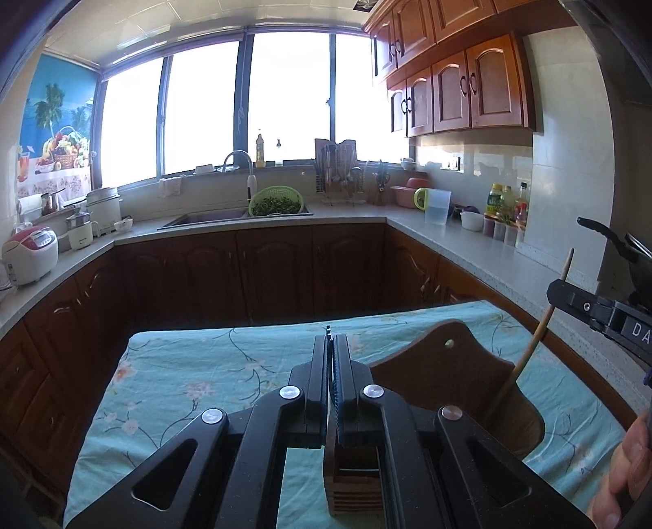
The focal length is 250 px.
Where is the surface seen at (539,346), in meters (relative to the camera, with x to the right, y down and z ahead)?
(0.373, 0.123, 0.324)

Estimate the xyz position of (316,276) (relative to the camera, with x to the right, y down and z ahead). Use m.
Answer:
(-0.063, -0.006, 1.234)

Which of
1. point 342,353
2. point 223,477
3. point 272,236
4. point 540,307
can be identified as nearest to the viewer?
point 223,477

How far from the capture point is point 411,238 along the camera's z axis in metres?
0.952

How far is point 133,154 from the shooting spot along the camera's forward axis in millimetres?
1380

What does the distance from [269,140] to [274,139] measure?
0.139ft

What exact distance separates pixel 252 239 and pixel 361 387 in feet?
3.624

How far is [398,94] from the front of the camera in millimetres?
1423

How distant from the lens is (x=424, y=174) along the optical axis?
1.806 m

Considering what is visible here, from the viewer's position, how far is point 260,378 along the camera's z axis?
305 mm

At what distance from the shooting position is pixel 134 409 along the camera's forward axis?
220mm

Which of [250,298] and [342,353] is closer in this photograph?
[342,353]

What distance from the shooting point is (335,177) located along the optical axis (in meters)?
1.561

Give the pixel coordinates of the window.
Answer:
(285, 101)

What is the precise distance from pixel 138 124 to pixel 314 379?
89.91 inches

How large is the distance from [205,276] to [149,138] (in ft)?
4.457

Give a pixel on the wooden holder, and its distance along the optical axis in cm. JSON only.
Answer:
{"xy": [459, 378], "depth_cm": 12.4}

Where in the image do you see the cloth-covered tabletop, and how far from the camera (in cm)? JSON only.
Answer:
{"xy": [195, 367], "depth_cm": 31.2}

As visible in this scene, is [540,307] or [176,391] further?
[540,307]

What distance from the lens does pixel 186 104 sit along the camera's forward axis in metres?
1.358
